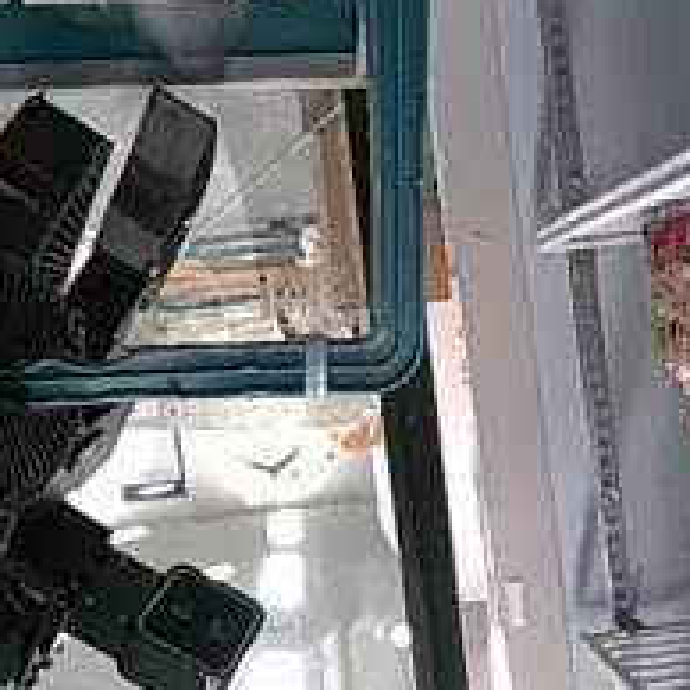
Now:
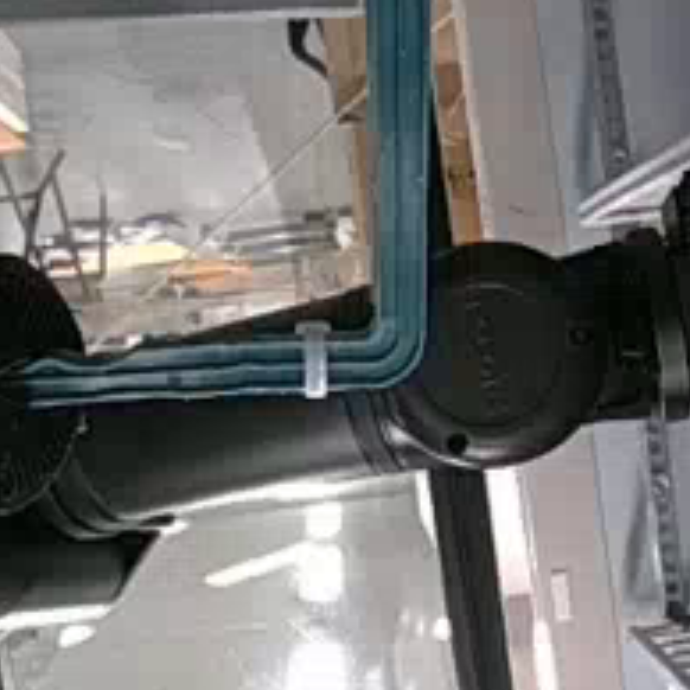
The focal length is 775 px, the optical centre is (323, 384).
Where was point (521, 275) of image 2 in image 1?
moved
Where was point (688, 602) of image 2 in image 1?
[634, 609]
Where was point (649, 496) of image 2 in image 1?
[599, 507]
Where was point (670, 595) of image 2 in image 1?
[618, 603]
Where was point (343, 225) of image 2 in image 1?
[307, 233]
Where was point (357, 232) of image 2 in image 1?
[321, 241]
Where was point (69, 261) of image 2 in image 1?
hidden
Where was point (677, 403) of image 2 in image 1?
moved
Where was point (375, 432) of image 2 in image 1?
moved
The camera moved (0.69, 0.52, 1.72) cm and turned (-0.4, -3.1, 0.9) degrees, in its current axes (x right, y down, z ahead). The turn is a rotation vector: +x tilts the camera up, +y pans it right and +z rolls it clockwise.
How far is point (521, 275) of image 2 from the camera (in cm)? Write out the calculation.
Same point in image 1: it moved, so can't triangulate
Depth by eye ≈ 24.2 cm
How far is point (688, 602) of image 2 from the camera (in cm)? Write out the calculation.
Same point in image 1: (634, 609)
Lens distortion: small
Without the rotation = (634, 609) rotated by (0.4, 3.1, -0.9) degrees = (687, 603)
Disparity in x = 687 − 688 = -1 px, too small to triangulate
Depth by eye ≈ 54.7 cm
